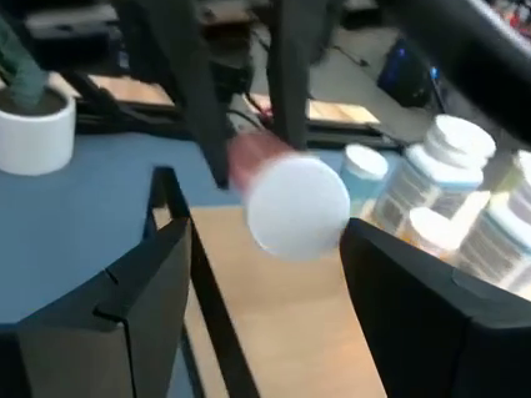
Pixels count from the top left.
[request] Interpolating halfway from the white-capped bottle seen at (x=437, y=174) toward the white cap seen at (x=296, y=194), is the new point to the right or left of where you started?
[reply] left
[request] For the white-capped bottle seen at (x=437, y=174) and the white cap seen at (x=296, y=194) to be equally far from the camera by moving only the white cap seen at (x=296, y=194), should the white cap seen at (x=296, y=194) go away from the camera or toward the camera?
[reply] away from the camera
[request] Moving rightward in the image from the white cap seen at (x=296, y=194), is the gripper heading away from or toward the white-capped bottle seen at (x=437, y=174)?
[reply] toward
